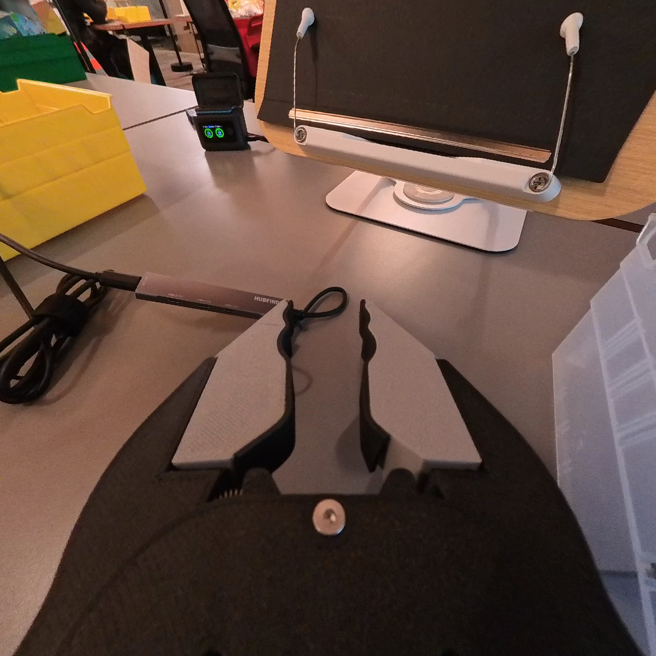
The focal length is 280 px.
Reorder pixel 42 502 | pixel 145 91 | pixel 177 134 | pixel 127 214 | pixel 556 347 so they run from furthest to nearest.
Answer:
pixel 145 91, pixel 177 134, pixel 127 214, pixel 556 347, pixel 42 502

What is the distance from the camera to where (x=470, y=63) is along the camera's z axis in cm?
19.3

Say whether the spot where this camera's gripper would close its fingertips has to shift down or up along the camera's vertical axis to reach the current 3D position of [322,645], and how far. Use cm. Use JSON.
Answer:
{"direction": "down", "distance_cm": 5.7}

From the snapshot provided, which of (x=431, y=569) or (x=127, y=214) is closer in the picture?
(x=431, y=569)

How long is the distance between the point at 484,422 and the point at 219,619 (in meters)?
0.068

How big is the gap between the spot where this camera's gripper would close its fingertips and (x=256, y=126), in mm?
574

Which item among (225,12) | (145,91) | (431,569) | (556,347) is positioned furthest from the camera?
(225,12)

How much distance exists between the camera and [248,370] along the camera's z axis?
8.8 cm

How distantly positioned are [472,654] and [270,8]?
395mm

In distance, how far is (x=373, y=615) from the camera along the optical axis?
3.9 cm

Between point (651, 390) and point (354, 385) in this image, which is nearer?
point (651, 390)

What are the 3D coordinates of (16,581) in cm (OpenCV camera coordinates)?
(-15.0, 12.2, 13.3)

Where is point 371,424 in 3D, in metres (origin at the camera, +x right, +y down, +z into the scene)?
(0.011, 0.025, 0.072)

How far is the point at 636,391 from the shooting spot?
11.5cm

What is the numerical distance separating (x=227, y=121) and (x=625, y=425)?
56.6 cm

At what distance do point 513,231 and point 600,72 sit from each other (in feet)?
0.467

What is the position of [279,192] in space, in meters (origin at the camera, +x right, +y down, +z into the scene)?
(-0.066, -0.184, 0.373)

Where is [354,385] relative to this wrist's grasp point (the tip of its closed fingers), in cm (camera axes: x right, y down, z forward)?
(1.9, 5.5, 4.0)

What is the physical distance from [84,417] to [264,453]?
7.40 inches

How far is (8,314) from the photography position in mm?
243

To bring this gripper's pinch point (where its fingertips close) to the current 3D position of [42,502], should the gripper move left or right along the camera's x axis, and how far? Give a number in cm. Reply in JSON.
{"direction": "left", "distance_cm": 15.8}

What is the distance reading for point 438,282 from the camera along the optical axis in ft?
0.838

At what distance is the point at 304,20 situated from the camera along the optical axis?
0.735 feet

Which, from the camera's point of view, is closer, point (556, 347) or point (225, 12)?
point (556, 347)

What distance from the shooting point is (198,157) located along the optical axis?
0.457 meters

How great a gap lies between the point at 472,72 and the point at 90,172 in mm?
390

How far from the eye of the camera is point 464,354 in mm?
206
